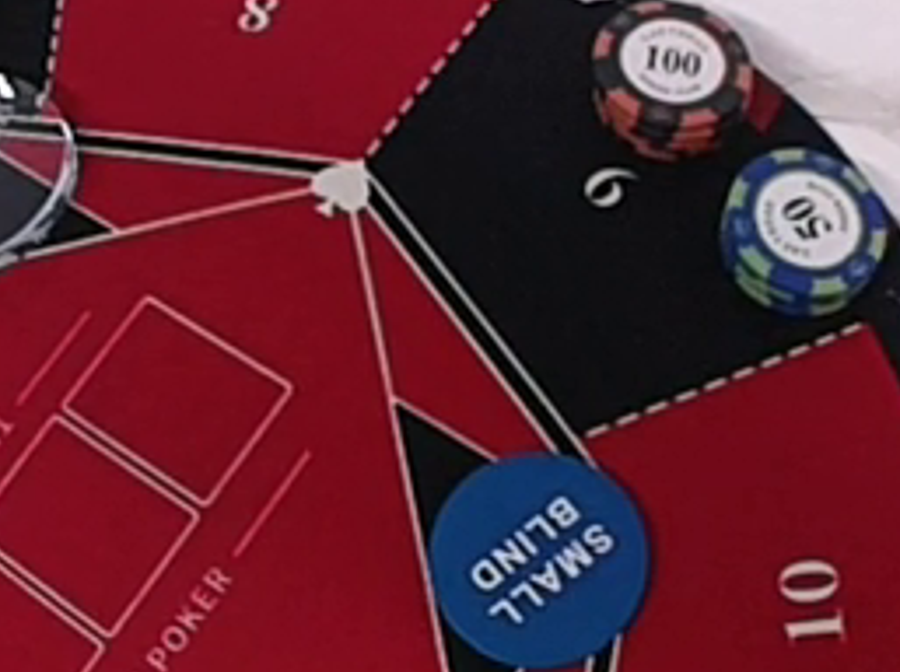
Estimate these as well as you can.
Input: To pick up the round blue small-blind disc, how wide is it across? Give it in cm.
Output: ~4.8 cm
Input: Camera-to-round blue small-blind disc range? Give it in cm.
Output: ~26.2 cm
